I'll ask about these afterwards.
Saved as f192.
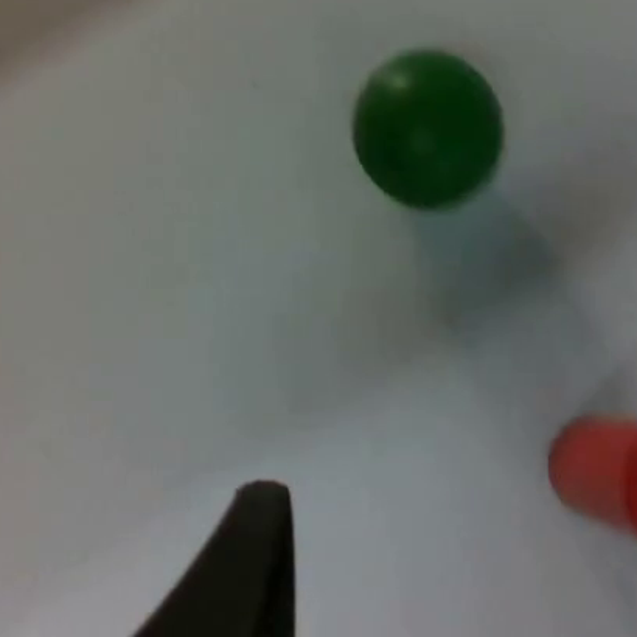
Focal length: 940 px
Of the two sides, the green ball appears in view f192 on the right.
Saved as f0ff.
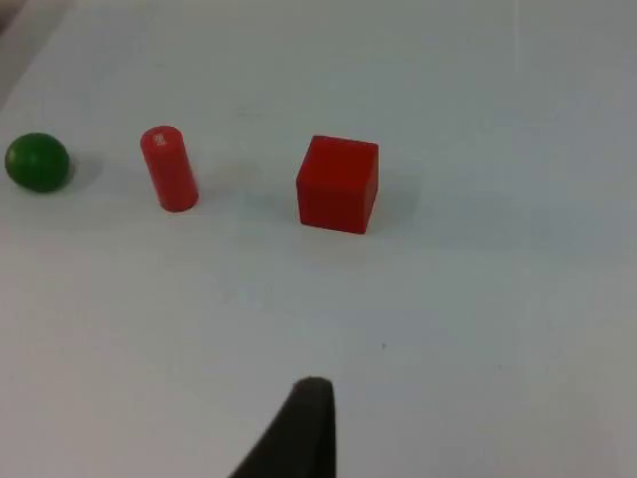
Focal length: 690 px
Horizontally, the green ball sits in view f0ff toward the left.
